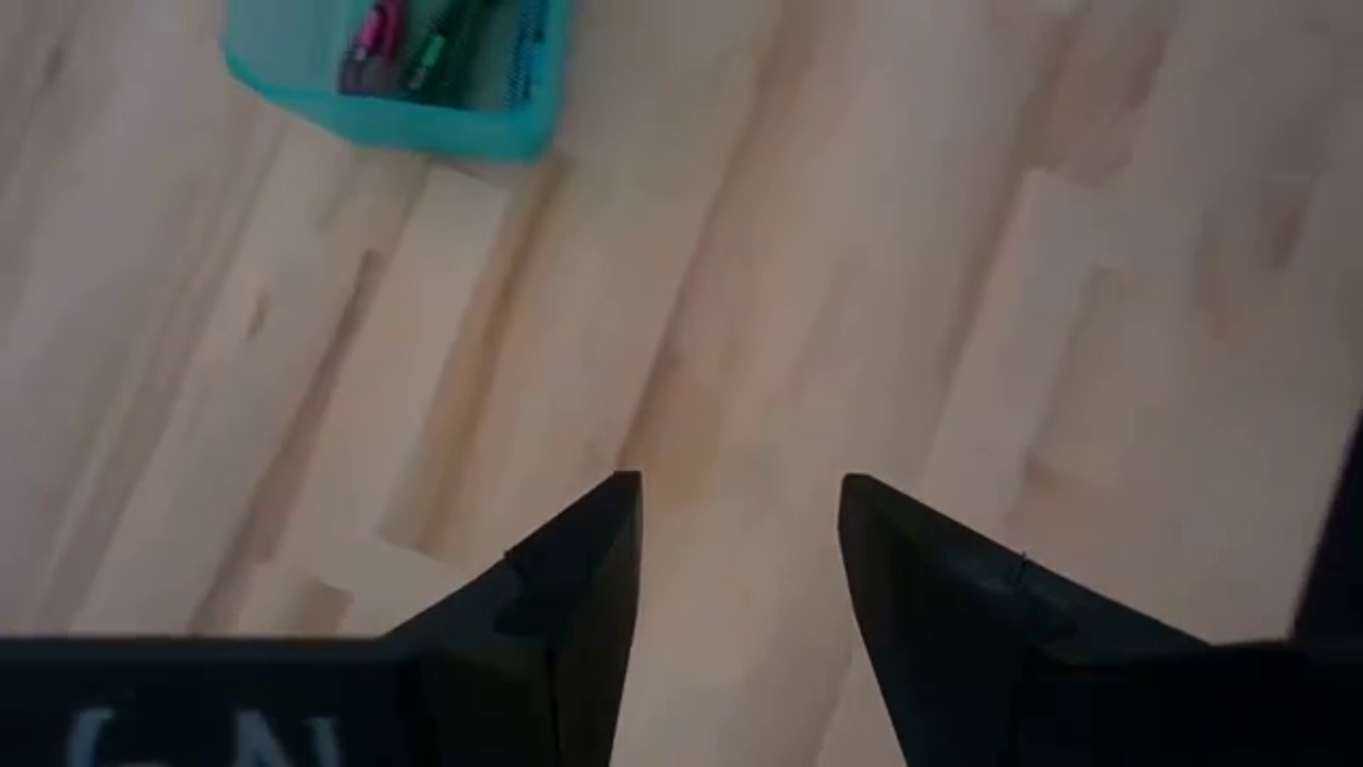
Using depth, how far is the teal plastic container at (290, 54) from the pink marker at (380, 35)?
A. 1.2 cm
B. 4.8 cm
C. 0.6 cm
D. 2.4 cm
B.
